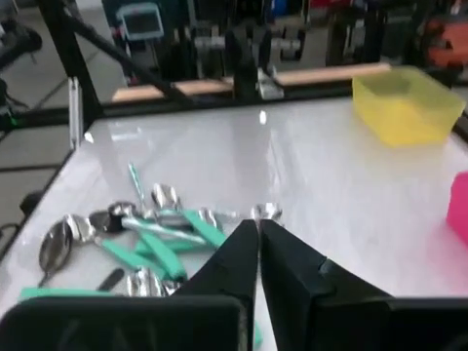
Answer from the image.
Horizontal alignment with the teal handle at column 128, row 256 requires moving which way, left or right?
Left.

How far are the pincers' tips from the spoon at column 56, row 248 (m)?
0.381 m.

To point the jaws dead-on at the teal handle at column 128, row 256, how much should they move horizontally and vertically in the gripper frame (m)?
Left 0.133 m, down 0.177 m.

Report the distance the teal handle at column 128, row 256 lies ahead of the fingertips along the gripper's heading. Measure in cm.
24.0 cm.

